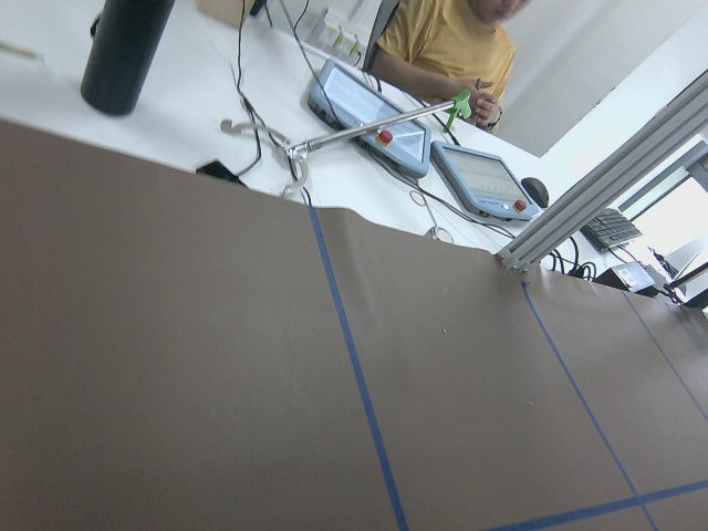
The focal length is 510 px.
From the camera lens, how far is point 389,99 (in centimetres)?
130.5

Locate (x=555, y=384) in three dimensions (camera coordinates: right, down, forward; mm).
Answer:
(279, 161, 709)

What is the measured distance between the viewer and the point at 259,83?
103.4 cm

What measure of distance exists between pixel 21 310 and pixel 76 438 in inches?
4.90

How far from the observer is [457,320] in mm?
706

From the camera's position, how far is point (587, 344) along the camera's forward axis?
0.828 metres

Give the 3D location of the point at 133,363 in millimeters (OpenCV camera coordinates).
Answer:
(-188, 82, 438)

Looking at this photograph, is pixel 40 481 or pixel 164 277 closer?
pixel 40 481

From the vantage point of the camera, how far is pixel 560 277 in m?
0.953

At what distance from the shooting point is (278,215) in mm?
679

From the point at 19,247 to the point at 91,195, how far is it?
0.105 metres

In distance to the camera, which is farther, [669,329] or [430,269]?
[669,329]

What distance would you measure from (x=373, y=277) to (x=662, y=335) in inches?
25.75

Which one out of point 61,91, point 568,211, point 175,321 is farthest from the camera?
point 568,211

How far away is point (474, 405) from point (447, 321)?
0.127m

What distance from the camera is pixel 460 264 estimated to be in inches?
32.08

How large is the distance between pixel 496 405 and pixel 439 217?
543 millimetres

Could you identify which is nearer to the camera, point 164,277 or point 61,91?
point 164,277

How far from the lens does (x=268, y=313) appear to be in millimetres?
550

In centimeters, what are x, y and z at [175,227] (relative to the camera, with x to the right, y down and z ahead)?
(-19.9, -4.5, 57.3)

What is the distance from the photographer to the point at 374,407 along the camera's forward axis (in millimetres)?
530

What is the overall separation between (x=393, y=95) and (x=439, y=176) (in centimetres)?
27.0

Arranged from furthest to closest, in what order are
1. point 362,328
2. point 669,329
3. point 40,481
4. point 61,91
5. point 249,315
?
1. point 669,329
2. point 61,91
3. point 362,328
4. point 249,315
5. point 40,481
